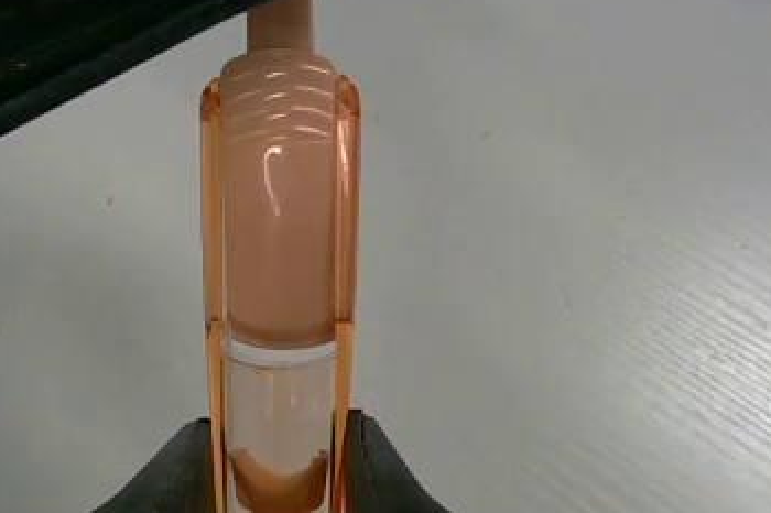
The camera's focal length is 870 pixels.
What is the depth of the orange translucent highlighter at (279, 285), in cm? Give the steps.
Real span ≈ 2.5 cm
Endpoints: (205, 285), (355, 285)
Span in pixels = 355 - 205 = 150 px
Distance = focal length × real span / span in pixels = 870 × 2.5 / 150 = 14.5 cm
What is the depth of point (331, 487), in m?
0.147
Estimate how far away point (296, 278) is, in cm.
14.3
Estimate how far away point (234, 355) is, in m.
0.144
